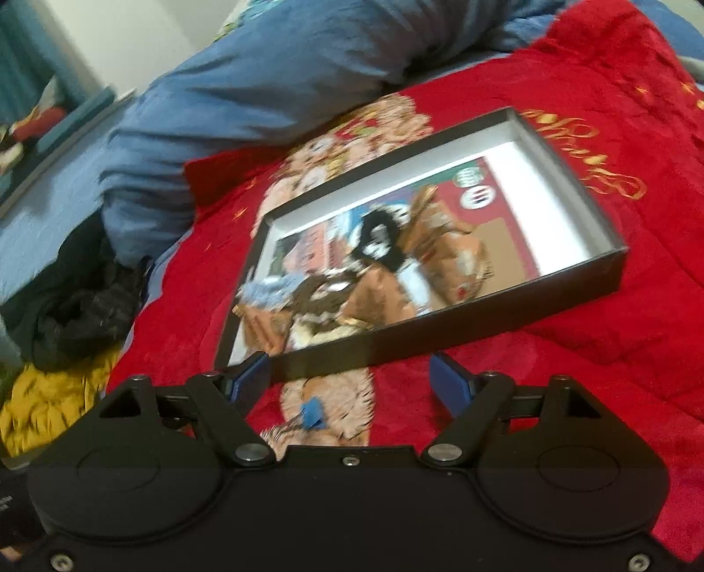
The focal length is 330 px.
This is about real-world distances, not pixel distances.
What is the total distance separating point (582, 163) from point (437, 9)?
0.430 metres

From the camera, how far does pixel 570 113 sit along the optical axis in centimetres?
27.3

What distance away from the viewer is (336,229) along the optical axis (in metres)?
0.352

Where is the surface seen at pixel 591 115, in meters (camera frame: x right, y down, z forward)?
(0.265, -0.179, 0.255)

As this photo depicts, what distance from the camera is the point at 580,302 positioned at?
16.2cm

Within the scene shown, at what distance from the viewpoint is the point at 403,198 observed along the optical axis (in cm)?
32.3

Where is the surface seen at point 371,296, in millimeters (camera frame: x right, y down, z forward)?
(13, 12, 215)

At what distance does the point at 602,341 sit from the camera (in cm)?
14.4

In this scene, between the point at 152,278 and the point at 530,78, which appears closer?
the point at 530,78

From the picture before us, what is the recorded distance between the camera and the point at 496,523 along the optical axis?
3.6cm

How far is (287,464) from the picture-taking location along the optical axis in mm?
55

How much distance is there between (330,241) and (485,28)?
1.833ft

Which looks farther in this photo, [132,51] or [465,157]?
[132,51]

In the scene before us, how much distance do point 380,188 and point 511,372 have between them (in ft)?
0.802

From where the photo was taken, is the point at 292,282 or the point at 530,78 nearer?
the point at 292,282

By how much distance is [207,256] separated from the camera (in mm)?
501

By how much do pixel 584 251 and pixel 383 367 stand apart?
165 mm

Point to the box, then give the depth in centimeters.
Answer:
(479, 320), 18.2 centimeters
